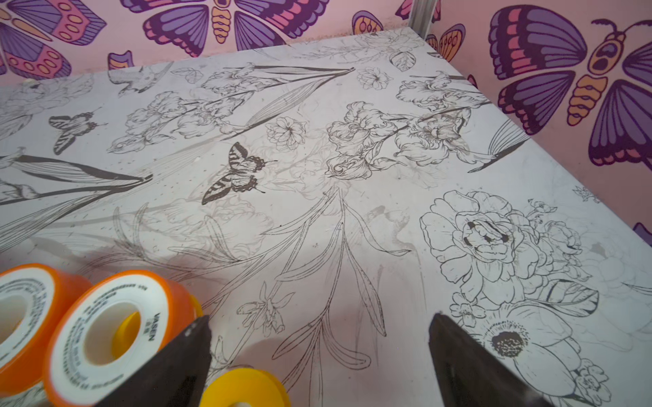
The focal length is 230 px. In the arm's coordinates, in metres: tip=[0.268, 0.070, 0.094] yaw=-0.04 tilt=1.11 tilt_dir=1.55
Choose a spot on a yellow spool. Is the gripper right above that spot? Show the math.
Yellow spool: pixel (252, 386)
Where the gripper would land: (326, 354)
Error right in the picture ≈ -0.045 m
Error up in the picture ≈ -0.018 m
Picture right, in the arm's axes = (cos(yaw), sin(yaw)) = (cos(-0.04), sin(-0.04)) = (0.999, -0.040)
Picture up, in the arm's axes = (-sin(yaw), cos(yaw)) = (0.040, 0.999)
Move = error right · picture right + error up · picture up = -0.045 · (0.999, -0.040) + (-0.018) · (0.040, 0.999) = (-0.046, -0.016) m
New position = tip + move = (0.268, 0.070) + (-0.046, -0.016) = (0.222, 0.054) m
Length of the move = √((-0.046)² + (-0.016)²) = 0.049 m
Lined up (within 0.02 m)? 0.049 ≥ 0.02, so no
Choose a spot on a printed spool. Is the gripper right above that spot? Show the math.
Printed spool: pixel (85, 372)
Where the gripper would land: (326, 354)
Error right in the picture ≈ -0.132 m
Error up in the picture ≈ -0.012 m
Picture right, in the arm's axes = (cos(yaw), sin(yaw)) = (cos(-0.04), sin(-0.04)) = (0.999, -0.040)
Picture up, in the arm's axes = (-sin(yaw), cos(yaw)) = (0.040, 0.999)
Move = error right · picture right + error up · picture up = -0.132 · (0.999, -0.040) + (-0.012) · (0.040, 0.999) = (-0.132, -0.007) m
New position = tip + move = (0.268, 0.070) + (-0.132, -0.007) = (0.136, 0.063) m
Length of the move = √((-0.132)² + (-0.007)²) = 0.132 m
Lined up (within 0.02 m)? 0.132 ≥ 0.02, so no
